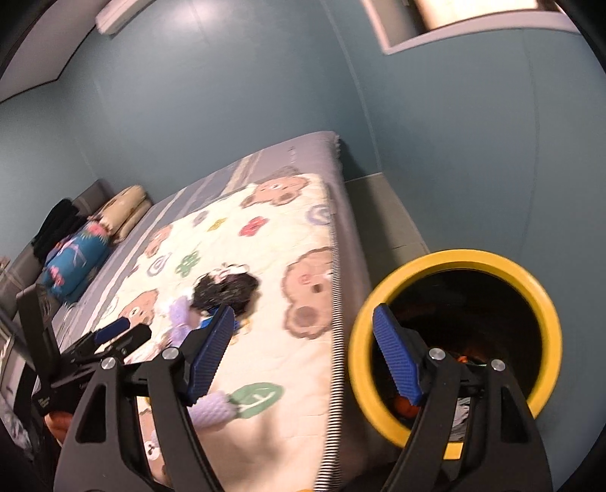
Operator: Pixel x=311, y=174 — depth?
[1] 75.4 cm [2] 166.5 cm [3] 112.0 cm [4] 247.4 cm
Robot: [1] 75.4 cm
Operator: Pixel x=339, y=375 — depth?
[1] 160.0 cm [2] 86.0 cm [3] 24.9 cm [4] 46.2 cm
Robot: [3] 24.9 cm
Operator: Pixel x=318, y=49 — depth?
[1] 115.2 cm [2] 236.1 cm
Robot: [1] 115.2 cm
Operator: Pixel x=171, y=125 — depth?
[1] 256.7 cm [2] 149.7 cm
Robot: [2] 149.7 cm
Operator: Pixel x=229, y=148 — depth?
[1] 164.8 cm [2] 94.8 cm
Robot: [1] 164.8 cm
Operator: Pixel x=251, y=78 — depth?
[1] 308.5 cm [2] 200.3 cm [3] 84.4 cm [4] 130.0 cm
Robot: [4] 130.0 cm
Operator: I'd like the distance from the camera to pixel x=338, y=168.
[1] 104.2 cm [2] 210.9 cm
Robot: [1] 104.2 cm
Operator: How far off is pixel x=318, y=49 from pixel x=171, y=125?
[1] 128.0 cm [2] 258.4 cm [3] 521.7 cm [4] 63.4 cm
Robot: [1] 128.0 cm
